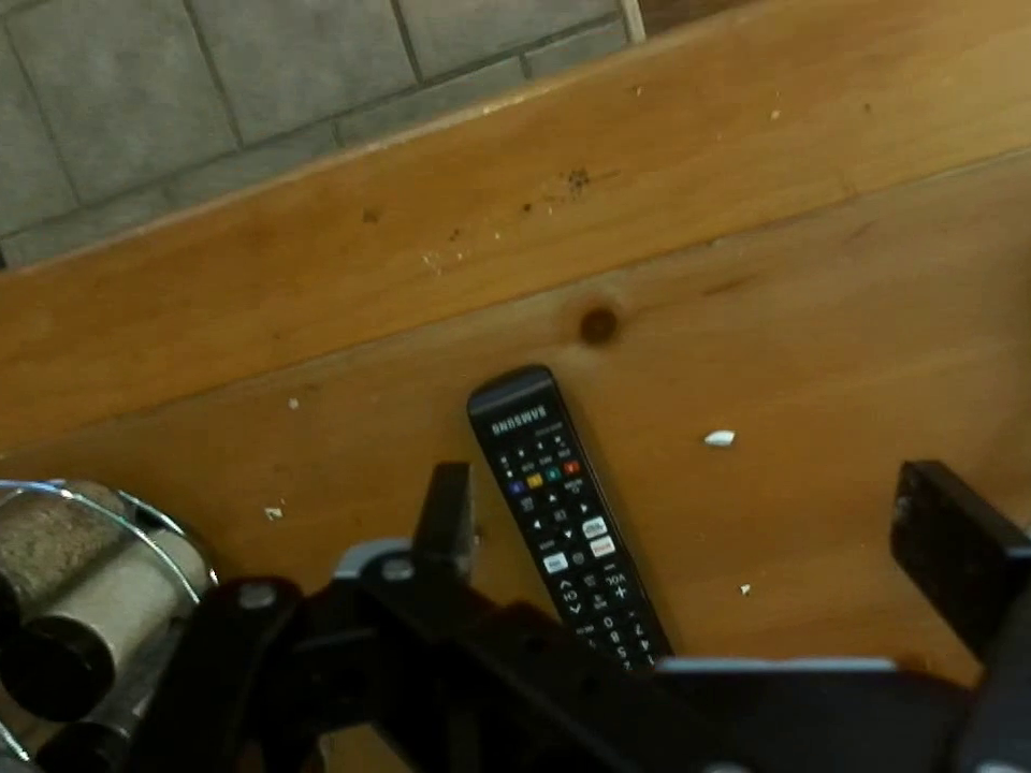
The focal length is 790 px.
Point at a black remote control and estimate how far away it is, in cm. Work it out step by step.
Pixel: (518, 411)
Endpoints: (526, 542), (607, 507)
Apparent size = √((607 − 526)² + (542 − 507)²) = 88 px
Physical size ≈ 4.1 cm
Depth = focal length × physical size / apparent size = 790 × 4.1 / 88 = 36.8 cm
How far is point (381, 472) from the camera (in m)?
0.39
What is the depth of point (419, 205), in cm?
35.3
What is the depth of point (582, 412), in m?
0.37
